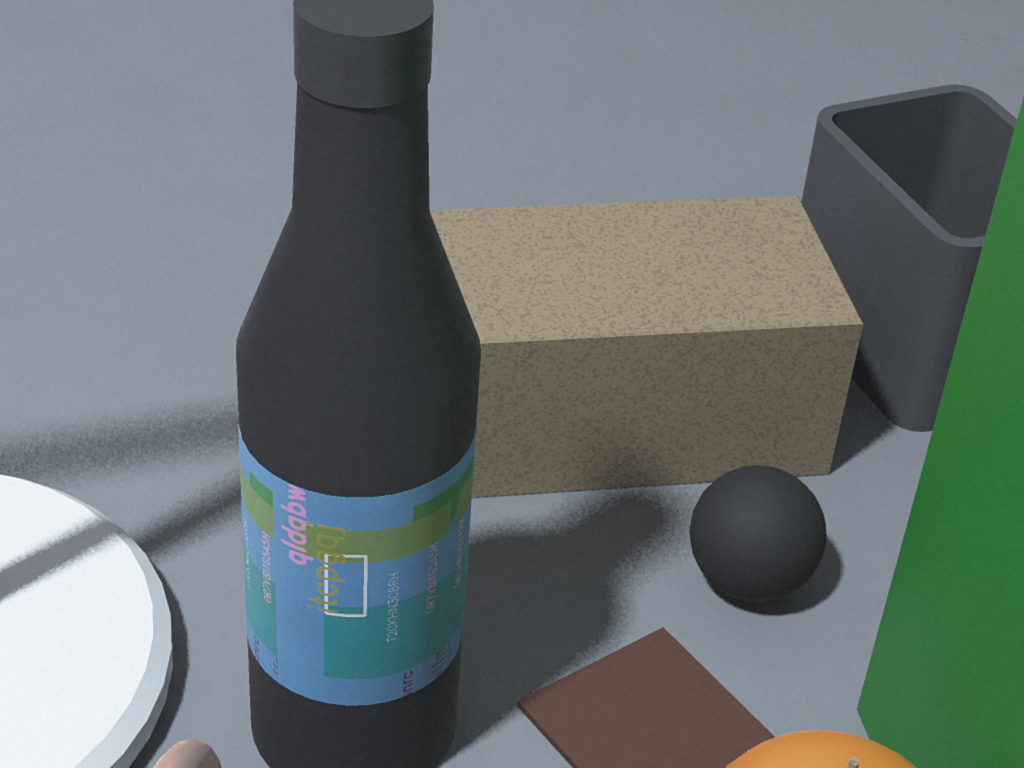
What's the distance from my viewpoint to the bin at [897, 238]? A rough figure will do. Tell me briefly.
Around 63 cm.

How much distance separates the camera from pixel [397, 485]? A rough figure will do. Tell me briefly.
Approximately 44 cm.

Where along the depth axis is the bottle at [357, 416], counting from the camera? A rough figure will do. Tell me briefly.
Depth: 43 cm.

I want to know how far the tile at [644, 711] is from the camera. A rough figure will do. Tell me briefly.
Looks like 54 cm.

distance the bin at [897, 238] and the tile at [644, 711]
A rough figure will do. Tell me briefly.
It's about 19 cm.

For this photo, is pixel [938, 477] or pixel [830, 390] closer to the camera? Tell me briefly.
That's pixel [938, 477].

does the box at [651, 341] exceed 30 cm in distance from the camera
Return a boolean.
true

